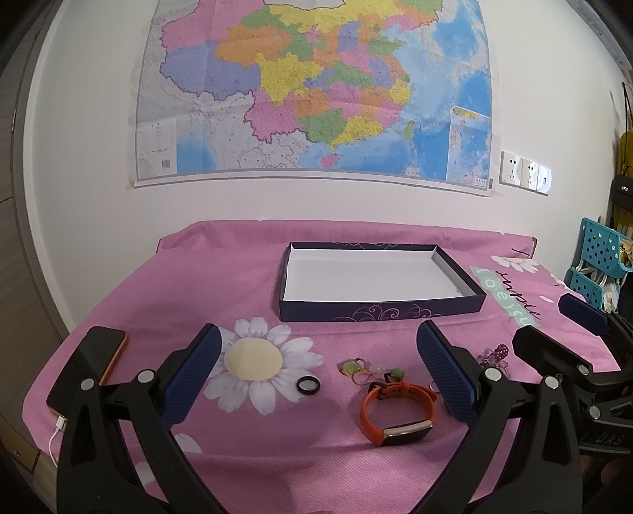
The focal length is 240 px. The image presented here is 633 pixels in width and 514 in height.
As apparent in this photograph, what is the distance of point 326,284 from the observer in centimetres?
37.7

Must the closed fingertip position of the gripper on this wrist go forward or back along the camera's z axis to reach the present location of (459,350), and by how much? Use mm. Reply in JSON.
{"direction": "back", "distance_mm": 53}

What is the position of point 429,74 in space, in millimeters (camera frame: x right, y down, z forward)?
(252, -410, 394)

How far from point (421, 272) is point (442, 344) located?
0.360 m

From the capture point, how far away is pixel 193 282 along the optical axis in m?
0.363

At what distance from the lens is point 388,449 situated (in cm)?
14.2

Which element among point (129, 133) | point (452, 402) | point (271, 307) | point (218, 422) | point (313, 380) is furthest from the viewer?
point (129, 133)

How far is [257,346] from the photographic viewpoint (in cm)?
25.2

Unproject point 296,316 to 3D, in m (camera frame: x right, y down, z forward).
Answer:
(-0.027, 0.075, 0.292)

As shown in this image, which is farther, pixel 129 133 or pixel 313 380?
pixel 129 133

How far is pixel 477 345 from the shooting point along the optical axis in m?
0.245

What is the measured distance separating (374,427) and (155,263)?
467 mm

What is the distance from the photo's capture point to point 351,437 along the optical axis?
0.518 feet

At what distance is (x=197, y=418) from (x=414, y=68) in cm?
68.4

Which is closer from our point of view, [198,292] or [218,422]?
[218,422]

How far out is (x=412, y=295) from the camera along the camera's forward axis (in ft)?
1.149

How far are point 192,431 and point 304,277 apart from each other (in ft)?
0.935

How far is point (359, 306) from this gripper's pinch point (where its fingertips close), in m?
0.168

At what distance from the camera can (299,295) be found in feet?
1.142

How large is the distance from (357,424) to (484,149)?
633 millimetres

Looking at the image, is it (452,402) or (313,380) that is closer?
(452,402)

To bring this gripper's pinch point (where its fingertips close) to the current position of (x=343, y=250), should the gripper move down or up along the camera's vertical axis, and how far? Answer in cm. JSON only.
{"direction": "up", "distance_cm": 4.5}

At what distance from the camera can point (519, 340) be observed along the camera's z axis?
3.67 inches

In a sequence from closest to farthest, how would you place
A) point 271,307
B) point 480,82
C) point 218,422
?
1. point 218,422
2. point 271,307
3. point 480,82

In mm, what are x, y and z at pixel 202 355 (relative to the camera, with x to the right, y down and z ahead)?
(-48, 41, 86)

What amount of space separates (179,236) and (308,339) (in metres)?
0.427

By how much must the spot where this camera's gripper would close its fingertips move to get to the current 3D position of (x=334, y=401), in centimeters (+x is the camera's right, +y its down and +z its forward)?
(1.5, 9.8, 6.2)
